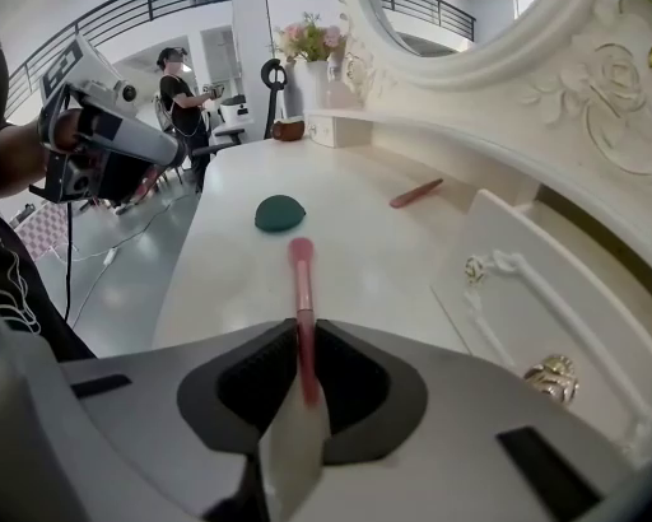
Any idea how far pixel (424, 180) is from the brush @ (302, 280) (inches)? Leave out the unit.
9.9
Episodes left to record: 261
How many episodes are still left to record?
There are 261 episodes left to record.
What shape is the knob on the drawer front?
Rounded, with an ornate pattern
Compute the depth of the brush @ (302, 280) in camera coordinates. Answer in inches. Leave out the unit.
5.5
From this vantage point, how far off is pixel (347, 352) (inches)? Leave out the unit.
3.4
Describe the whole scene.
A gripper holds a slim pink tool above a white dressing table with carved floral decoration, an open drawer and a mirror. A dark green item and a reddish stick-like item lie on the tabletop, with a vase of flowers further back. In the background, a person in black stands in a bright room with a curved railing overhead.
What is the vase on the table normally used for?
Holding flowers
